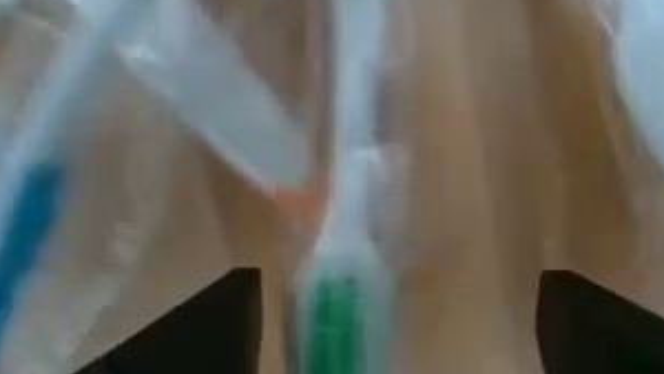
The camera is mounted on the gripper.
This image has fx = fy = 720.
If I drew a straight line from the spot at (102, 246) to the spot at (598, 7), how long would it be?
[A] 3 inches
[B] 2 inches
A

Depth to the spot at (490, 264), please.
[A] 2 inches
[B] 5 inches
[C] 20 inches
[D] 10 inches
B

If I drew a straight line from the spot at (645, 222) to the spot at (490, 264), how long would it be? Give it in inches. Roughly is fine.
1 inch

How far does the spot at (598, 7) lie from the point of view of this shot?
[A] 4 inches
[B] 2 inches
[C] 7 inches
A

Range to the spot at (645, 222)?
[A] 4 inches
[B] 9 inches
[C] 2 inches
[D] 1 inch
A

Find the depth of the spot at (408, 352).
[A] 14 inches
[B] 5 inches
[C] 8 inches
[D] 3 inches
B

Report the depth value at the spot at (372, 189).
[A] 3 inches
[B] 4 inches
B

